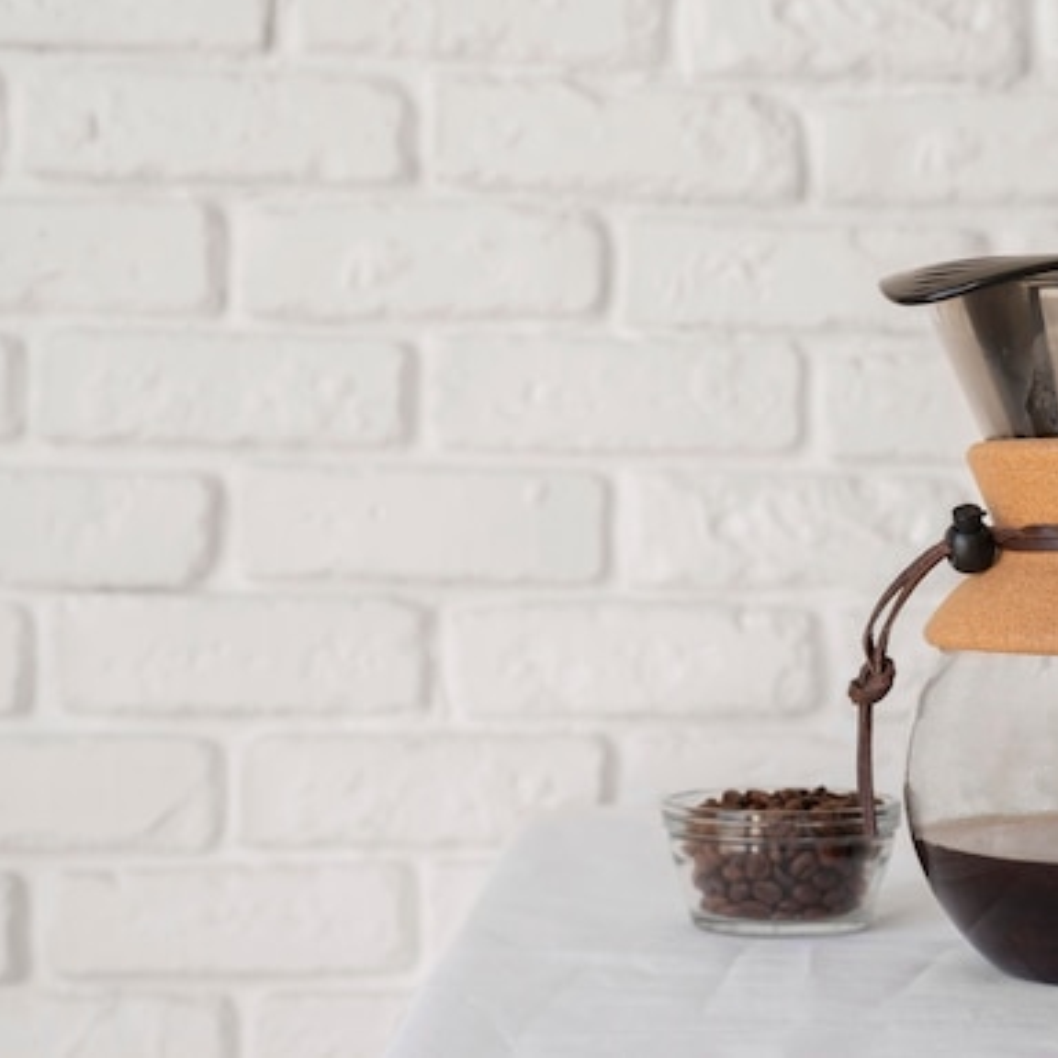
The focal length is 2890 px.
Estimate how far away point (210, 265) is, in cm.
121.7
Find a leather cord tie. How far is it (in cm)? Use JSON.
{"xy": [979, 557], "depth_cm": 91.2}
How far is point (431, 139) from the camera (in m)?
1.220
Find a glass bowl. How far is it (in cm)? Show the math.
Pixel: (778, 858)
Edge pixels: (670, 852), (883, 866)
Span in pixels = √((883 - 670)² + (866 - 852)²) = 213 px
Real span ≈ 7.1 cm
Distance from the camera = focal length × real span / span in pixels = 2890 × 7.1 / 213 = 96.3 cm
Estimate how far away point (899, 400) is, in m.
1.221
